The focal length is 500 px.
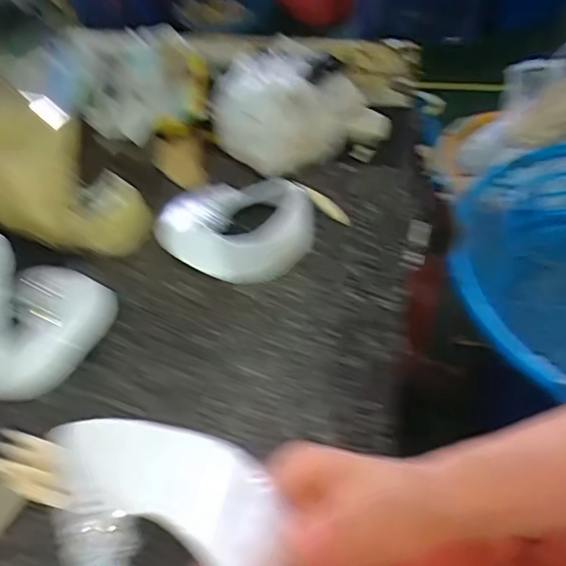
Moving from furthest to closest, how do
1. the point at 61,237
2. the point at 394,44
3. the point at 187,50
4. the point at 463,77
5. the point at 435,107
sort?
the point at 463,77 → the point at 435,107 → the point at 187,50 → the point at 394,44 → the point at 61,237

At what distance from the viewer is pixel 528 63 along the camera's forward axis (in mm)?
1071

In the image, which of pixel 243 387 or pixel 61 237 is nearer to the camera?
pixel 243 387

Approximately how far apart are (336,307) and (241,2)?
83.95 inches

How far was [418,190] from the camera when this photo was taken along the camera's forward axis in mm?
617

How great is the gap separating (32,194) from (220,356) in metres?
0.264

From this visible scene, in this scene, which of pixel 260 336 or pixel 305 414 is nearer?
pixel 305 414

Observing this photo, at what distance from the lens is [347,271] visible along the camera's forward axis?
49.5cm

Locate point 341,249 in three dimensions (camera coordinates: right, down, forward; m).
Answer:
(0.061, -0.035, 0.524)

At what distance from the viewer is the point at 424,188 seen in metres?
0.645

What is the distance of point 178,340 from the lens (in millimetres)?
466

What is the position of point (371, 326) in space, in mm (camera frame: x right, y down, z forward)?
(81, 40, 453)

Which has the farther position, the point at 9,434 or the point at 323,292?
the point at 323,292

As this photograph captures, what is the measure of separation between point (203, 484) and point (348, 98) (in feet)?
1.741

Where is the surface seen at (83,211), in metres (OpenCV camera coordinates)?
(-0.209, -0.074, 0.525)

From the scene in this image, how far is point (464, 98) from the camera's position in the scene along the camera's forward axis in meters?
1.594

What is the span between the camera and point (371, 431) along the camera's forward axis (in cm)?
39.2

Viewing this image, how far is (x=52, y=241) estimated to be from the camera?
56.1 centimetres

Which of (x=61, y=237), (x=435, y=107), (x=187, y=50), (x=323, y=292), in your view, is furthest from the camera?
(x=435, y=107)

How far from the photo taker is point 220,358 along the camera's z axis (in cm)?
44.9

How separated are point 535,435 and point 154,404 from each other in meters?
0.292

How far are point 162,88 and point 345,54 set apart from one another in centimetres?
25.3

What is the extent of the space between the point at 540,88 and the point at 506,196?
1.836ft
